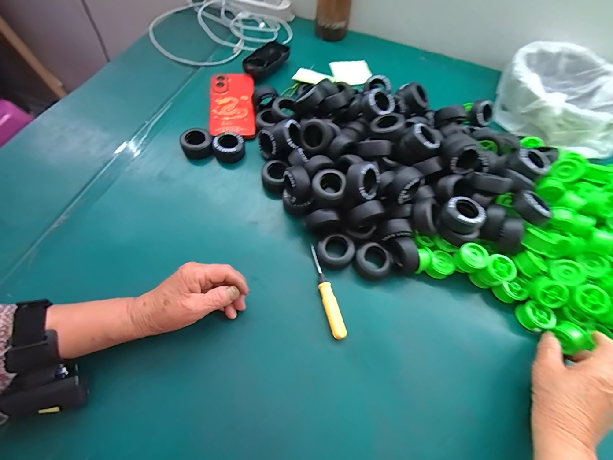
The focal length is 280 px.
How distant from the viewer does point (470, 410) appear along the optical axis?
12.45 inches

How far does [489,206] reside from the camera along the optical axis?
1.251 ft

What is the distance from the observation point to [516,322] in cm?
37.1

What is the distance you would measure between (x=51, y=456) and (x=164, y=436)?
3.88 inches

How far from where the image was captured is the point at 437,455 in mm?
285

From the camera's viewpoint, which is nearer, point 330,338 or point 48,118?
point 330,338

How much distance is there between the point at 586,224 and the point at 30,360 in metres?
0.631

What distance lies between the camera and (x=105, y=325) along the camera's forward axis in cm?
27.4

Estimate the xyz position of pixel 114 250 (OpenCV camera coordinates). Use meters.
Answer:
(-0.256, 0.027, 0.379)

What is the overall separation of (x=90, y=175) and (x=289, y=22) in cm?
55.2

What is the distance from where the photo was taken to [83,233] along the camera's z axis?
0.372 m

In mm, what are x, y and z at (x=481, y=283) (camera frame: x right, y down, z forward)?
(239, 73, 389)

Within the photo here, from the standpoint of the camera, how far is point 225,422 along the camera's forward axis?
29.8cm

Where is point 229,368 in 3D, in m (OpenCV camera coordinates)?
(-0.086, 0.154, 0.317)

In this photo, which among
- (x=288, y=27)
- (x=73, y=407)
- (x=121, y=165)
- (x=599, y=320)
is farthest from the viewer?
(x=288, y=27)

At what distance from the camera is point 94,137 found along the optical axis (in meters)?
0.437

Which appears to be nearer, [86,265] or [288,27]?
[86,265]

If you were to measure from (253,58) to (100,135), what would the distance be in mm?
302

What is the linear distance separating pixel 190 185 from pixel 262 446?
346 millimetres

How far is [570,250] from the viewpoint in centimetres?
37.4

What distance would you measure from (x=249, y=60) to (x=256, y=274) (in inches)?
16.48

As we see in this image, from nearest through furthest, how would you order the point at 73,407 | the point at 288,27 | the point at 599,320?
1. the point at 73,407
2. the point at 599,320
3. the point at 288,27

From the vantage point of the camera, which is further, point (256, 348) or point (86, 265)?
point (86, 265)
